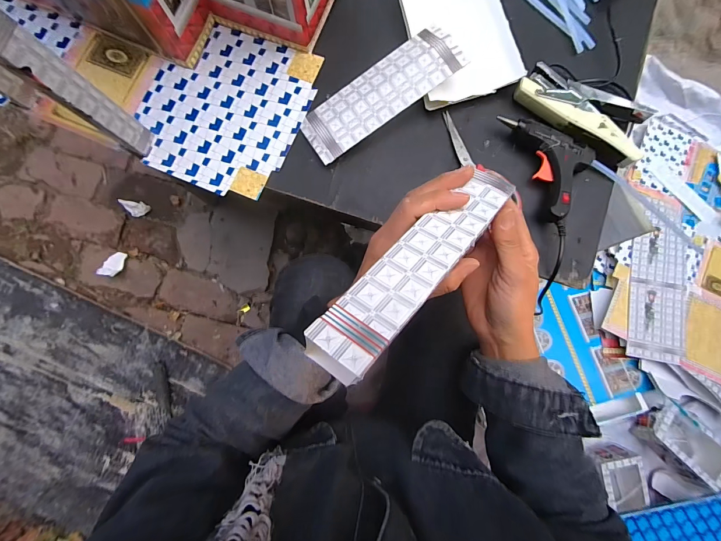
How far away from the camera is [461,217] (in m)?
0.251

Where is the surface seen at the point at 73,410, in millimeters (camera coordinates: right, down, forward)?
(-740, 361, 859)

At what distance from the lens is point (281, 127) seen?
0.441 metres

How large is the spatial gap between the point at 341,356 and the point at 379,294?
4.7 centimetres

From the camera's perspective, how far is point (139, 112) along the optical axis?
0.441m

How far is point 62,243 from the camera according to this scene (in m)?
0.938

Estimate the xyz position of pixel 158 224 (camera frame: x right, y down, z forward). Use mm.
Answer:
(-578, -133, 954)

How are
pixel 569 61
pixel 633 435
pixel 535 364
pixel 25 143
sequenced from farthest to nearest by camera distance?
1. pixel 25 143
2. pixel 633 435
3. pixel 569 61
4. pixel 535 364

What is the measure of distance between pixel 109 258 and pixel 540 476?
3.537 feet

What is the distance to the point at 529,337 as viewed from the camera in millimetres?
307

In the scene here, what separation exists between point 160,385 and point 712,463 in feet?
4.398

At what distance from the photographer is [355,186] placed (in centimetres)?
42.6

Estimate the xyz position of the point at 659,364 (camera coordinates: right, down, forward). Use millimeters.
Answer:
(733, 231, 815)

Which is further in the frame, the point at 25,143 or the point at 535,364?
the point at 25,143

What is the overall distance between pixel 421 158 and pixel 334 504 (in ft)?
1.235

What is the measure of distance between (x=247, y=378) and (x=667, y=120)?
1.224m

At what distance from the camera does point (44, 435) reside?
84.0 centimetres

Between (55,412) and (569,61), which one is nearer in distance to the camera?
(569,61)

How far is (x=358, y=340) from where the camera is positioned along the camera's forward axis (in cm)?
18.9

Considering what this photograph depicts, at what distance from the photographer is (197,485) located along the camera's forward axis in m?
0.263

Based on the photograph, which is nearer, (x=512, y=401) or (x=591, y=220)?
(x=512, y=401)

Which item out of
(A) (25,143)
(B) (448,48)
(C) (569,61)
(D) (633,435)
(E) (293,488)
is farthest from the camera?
(A) (25,143)

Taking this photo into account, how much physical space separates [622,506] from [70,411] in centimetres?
136.2
